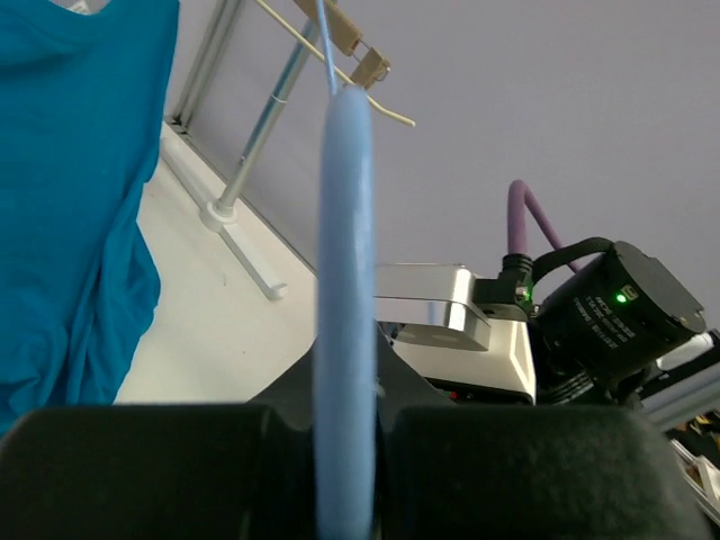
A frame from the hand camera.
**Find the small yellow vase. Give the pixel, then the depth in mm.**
No small yellow vase in this image.

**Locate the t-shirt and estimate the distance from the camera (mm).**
(x=68, y=169), 383mm

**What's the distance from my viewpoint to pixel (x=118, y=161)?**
Approx. 458mm.

